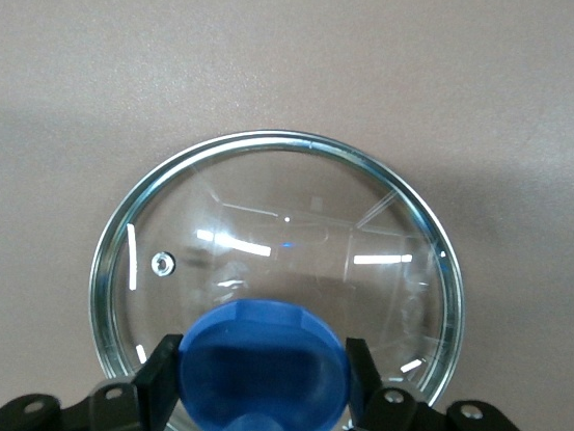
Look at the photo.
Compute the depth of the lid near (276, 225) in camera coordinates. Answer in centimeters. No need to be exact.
Close to 19 cm.
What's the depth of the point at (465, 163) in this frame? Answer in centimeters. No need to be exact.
Its depth is about 18 cm.
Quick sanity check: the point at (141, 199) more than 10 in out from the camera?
no
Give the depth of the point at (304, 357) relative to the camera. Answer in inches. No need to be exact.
6 in.
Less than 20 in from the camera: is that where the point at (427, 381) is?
yes
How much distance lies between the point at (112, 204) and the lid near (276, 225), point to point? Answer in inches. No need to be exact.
Straight line: 3 in.
